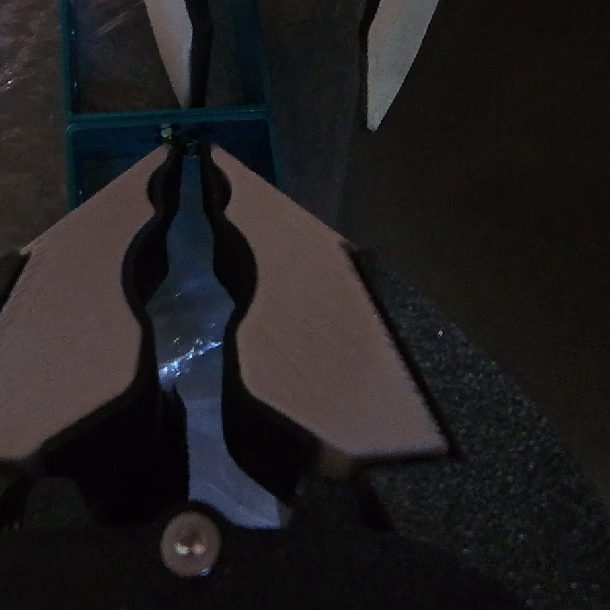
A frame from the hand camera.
Which has the larger depth value, the surface at (219, 193) or the surface at (412, 212)? surface at (412, 212)
What depth would a depth sensor at the camera report for the surface at (10, 82) in centimeters? 14.1
Check the photo: how much farther is the surface at (314, 43) than the surface at (55, 76) in centimeters? 2.5
Estimate the distance between the camera and the surface at (437, 16). [centimeters] 18.3
camera to the surface at (190, 90) distance pls
[centimeters] 13.5
